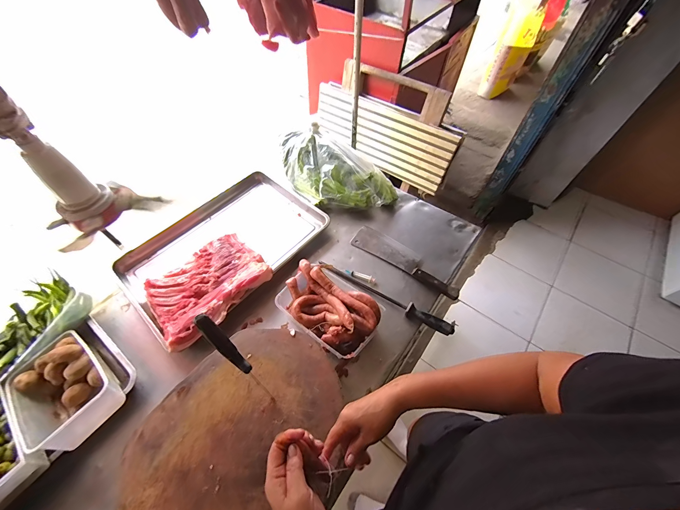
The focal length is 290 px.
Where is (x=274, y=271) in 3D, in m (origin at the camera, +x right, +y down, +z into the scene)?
(-0.193, 0.048, 0.841)

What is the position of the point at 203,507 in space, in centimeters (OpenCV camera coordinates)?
(-23.4, 43.5, 49.1)

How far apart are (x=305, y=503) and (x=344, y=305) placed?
41.0 centimetres

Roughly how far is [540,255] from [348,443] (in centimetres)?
166.4

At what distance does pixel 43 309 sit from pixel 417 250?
1013 millimetres

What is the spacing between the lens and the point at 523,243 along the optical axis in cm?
165.3

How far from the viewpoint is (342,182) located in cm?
93.2

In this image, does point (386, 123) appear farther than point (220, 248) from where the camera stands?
Yes

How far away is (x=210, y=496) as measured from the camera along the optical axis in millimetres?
499

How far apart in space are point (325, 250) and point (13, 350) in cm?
78.0

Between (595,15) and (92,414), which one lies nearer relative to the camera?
(92,414)

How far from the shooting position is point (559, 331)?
1.471 meters

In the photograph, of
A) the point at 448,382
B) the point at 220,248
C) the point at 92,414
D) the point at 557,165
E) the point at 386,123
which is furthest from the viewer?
the point at 557,165

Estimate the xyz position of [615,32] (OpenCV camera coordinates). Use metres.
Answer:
(0.870, -0.703, 0.901)

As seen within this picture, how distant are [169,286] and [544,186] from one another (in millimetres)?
1962

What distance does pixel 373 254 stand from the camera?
0.870 m

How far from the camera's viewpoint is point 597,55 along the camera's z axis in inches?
38.33

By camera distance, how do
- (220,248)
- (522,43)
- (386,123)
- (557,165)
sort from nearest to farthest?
(220,248)
(386,123)
(557,165)
(522,43)

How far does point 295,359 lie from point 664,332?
5.941ft

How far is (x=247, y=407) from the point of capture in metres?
0.588

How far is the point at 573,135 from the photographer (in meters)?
1.413

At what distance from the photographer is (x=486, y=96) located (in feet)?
7.421

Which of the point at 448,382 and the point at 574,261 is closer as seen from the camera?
the point at 448,382
